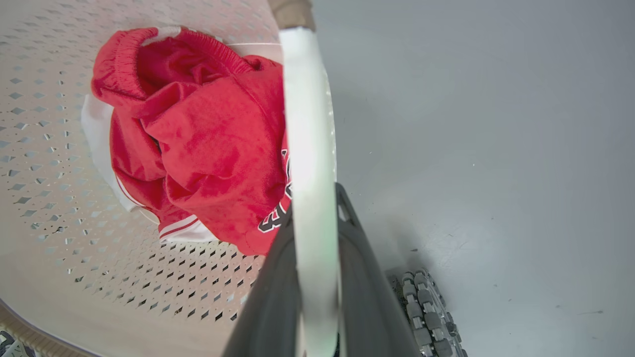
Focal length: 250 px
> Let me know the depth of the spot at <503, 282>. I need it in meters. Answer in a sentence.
Along the camera's viewing axis, the spot at <503, 282> is 0.457 m out.
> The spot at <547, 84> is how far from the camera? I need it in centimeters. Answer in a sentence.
The spot at <547, 84> appears at a camera distance of 37.6 cm.
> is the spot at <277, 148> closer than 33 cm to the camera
Yes
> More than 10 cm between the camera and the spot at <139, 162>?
Yes
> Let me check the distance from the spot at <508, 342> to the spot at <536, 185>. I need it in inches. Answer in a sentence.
distance from the spot at <508, 342> to the spot at <536, 185> is roughly 13.1 in
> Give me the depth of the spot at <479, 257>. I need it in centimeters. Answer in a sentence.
Measured from the camera, the spot at <479, 257> is 45.8 cm away.
